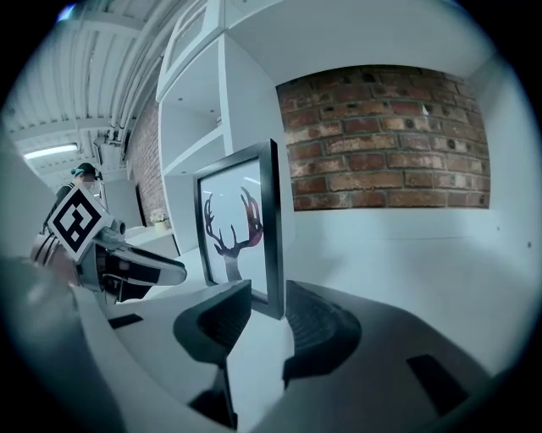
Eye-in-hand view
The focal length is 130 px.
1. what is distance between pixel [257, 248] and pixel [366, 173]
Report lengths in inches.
15.7
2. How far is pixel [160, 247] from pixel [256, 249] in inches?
36.8
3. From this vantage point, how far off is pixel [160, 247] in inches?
28.1
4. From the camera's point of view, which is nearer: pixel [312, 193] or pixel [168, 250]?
pixel [312, 193]
